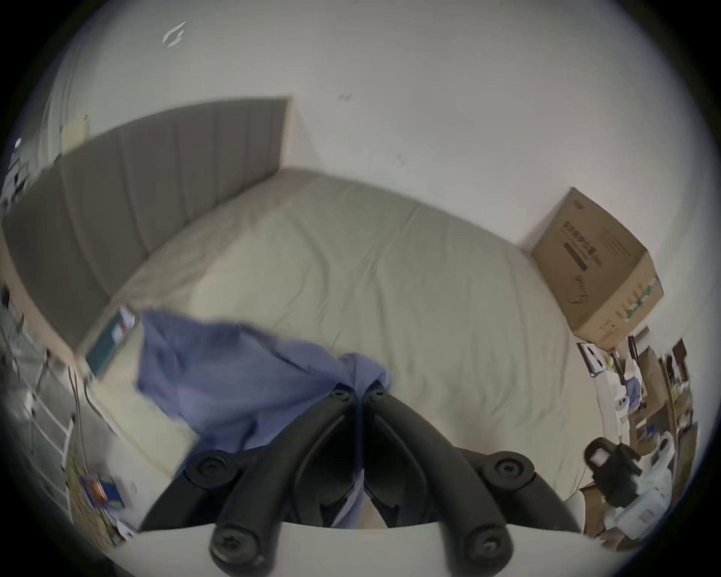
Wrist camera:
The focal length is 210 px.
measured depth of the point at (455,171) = 33.4 in
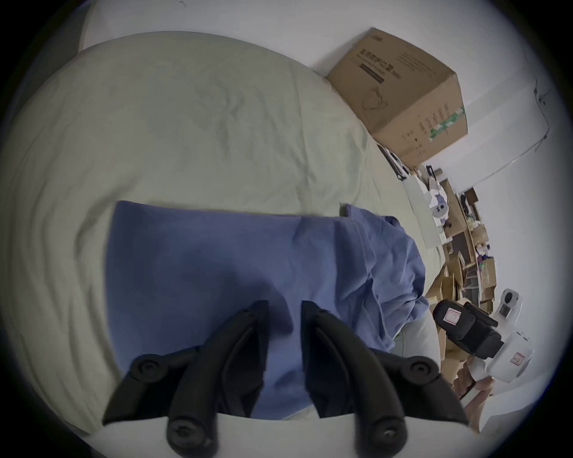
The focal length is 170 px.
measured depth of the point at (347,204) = 9.2 in
